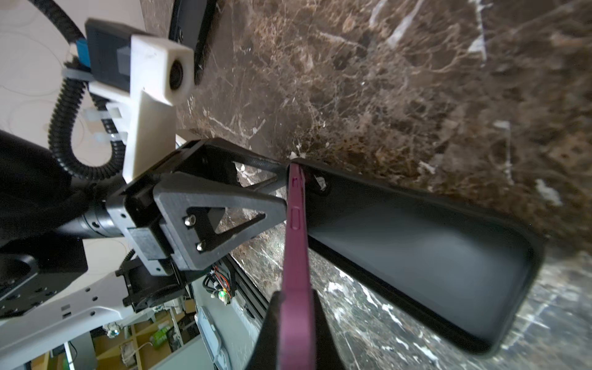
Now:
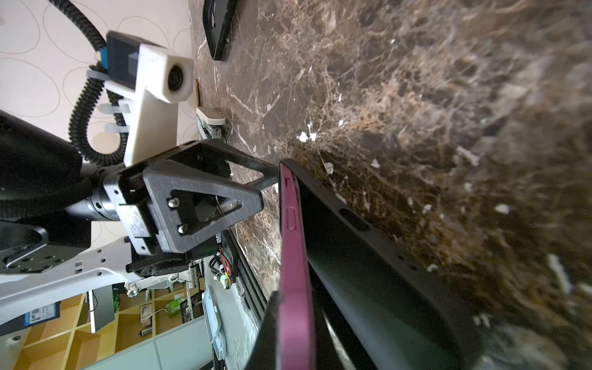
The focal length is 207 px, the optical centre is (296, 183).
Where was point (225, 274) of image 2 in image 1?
[223, 290]
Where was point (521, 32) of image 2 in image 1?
[449, 86]
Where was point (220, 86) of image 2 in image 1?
[195, 109]
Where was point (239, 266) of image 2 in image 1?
[237, 279]
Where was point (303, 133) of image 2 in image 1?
[293, 153]
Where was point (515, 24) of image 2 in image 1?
[445, 81]
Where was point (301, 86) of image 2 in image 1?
[286, 113]
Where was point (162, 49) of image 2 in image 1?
moved
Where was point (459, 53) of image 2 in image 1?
[412, 96]
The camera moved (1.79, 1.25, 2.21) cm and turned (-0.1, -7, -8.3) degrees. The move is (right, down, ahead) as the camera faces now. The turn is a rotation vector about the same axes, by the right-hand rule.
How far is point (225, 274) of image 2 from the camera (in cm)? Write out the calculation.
Same point in image 1: (223, 290)
Lens distortion: small, but non-square pixels can throw off triangulation
Estimated depth ≈ 39.1 cm
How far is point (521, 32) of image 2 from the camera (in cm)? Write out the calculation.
Same point in image 1: (449, 86)
Lens distortion: small, but non-square pixels can throw off triangulation
Estimated depth ≈ 6.2 cm
